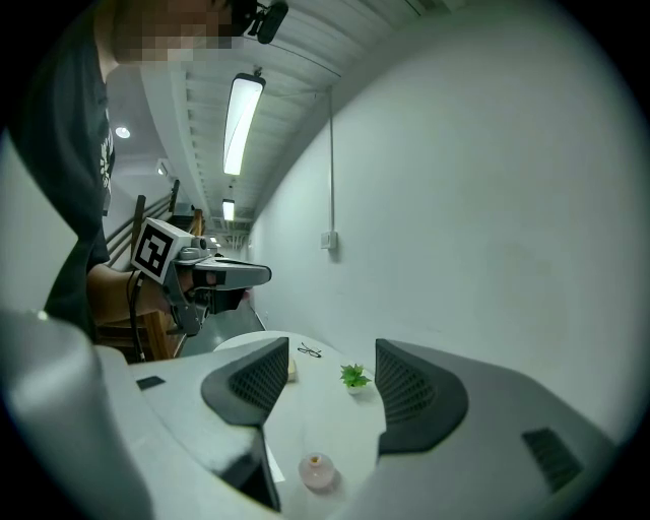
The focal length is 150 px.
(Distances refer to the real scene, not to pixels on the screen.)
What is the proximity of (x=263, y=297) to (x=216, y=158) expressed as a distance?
2246 mm

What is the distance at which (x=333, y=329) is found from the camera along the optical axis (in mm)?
792

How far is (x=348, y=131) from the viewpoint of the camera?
2.283ft

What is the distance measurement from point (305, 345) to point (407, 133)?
110.5 cm

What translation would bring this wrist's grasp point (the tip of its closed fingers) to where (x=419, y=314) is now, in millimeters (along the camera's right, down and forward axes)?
(299, 111, 313)

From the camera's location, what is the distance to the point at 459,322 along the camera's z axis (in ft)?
1.042

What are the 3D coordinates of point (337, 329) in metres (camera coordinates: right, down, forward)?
(0.062, 0.358, 0.765)

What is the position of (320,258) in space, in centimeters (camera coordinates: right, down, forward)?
(-3.3, -1.8, 91.8)

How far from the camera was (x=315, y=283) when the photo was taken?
3.171 feet

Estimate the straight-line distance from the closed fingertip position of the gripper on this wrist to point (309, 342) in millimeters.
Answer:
853

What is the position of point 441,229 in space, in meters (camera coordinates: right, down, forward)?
(0.329, -0.093, 0.372)

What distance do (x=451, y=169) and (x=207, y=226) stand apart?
5523 mm

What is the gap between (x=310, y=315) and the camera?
1.018 metres

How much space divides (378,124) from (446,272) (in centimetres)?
67.5

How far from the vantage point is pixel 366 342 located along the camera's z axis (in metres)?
0.595

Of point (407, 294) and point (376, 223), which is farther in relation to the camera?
point (376, 223)

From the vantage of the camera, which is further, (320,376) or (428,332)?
(320,376)

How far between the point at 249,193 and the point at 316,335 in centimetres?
307.3

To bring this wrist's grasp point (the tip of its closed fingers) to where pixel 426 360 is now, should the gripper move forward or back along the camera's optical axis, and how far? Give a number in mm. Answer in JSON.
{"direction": "back", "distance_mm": 40}

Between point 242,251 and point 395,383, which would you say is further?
point 242,251

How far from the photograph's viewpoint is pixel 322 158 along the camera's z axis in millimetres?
914

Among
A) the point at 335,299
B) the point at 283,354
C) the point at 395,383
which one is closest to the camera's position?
the point at 395,383

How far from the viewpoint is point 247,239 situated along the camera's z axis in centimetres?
427.5

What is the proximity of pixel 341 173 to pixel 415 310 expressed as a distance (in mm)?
732

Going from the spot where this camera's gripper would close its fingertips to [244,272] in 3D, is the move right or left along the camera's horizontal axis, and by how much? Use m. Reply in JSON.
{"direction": "left", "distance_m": 0.108}

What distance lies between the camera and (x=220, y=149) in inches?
57.91

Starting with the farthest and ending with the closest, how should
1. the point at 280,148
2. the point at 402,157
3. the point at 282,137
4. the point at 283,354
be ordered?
1. the point at 280,148
2. the point at 282,137
3. the point at 402,157
4. the point at 283,354
